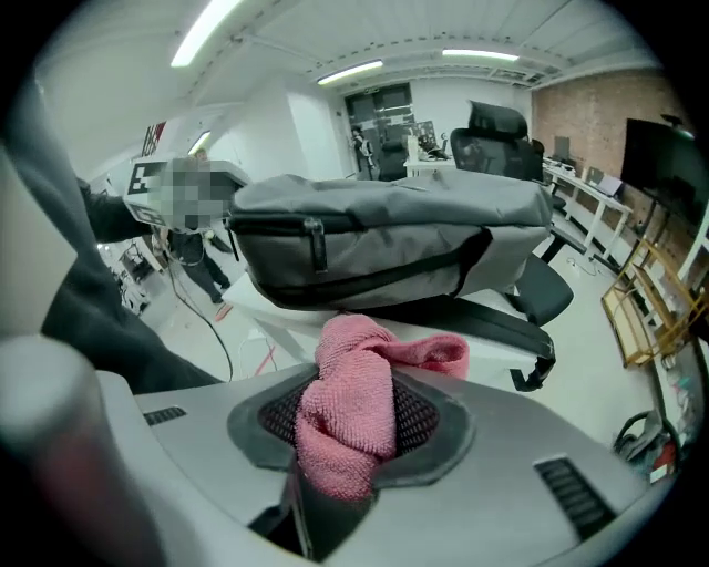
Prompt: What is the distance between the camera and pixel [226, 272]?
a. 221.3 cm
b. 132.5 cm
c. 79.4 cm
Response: a.

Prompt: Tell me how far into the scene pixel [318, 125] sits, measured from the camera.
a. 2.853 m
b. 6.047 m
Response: a.

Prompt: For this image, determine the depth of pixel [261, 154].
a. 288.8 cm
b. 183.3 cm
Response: a.

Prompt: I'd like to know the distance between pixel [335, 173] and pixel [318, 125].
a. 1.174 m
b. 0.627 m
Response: a.

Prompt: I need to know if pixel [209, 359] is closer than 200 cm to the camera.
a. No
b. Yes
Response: b.

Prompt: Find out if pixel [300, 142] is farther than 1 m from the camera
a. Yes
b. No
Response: a.

